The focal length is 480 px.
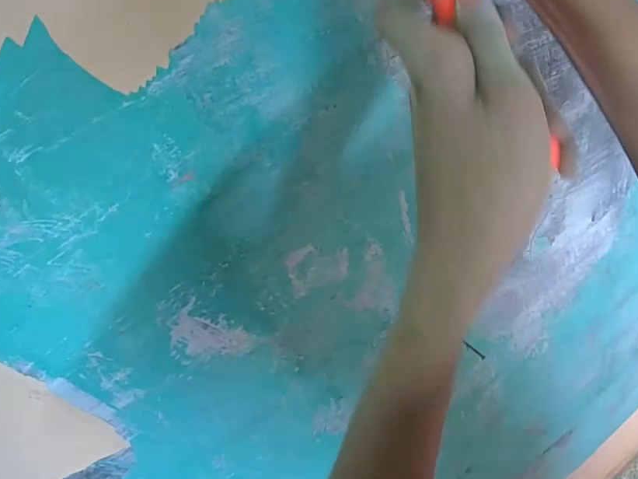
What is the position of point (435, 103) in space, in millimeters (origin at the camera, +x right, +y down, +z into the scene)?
(43, -53, 176)

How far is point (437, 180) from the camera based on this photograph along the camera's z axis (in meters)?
0.185

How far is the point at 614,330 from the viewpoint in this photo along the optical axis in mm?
831

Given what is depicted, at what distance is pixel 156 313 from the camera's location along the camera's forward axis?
1.256 ft

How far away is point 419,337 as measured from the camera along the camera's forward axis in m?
0.213

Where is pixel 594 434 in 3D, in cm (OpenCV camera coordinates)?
(76.4, 57.9, 113.5)

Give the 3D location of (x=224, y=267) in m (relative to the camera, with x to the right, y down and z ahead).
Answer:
(-0.080, 0.022, 0.398)

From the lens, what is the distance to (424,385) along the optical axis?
223 millimetres

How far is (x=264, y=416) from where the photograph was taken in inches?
19.78

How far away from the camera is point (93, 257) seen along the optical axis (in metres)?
0.341

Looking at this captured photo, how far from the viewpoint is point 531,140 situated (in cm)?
16.4

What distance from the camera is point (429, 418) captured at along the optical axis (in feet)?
0.784
